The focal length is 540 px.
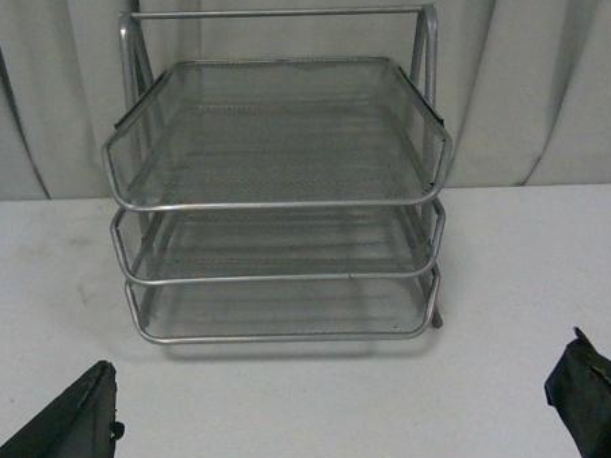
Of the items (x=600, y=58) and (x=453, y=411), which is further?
(x=600, y=58)

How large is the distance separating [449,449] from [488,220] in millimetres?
362

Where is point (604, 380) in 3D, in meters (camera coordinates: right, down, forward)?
(0.049, 0.025, 0.091)

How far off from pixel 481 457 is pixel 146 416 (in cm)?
25.6

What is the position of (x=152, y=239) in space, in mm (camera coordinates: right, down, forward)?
(-141, 9, 490)

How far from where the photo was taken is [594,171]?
0.770 meters

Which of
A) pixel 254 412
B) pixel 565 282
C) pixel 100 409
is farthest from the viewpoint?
pixel 565 282

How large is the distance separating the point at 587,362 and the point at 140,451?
371mm

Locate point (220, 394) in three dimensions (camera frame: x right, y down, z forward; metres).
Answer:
(-0.071, 0.138, 0.441)

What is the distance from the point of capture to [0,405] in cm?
42.5

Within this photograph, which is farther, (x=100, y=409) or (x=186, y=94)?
(x=186, y=94)

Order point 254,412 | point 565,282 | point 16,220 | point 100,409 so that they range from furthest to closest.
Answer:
point 16,220 → point 565,282 → point 254,412 → point 100,409

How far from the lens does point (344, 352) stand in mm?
487

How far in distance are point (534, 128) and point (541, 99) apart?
3.9 centimetres

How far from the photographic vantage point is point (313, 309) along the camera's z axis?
1.764 feet

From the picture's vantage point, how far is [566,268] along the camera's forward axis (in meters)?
0.606

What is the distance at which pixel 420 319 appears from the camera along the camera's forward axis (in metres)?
0.470

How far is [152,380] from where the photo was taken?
1.484 ft

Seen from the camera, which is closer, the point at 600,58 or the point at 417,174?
the point at 417,174

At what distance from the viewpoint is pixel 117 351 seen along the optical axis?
18.90 inches

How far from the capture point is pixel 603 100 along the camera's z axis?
70.3cm

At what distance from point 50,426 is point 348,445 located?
0.356 m

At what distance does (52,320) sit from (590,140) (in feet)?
2.285
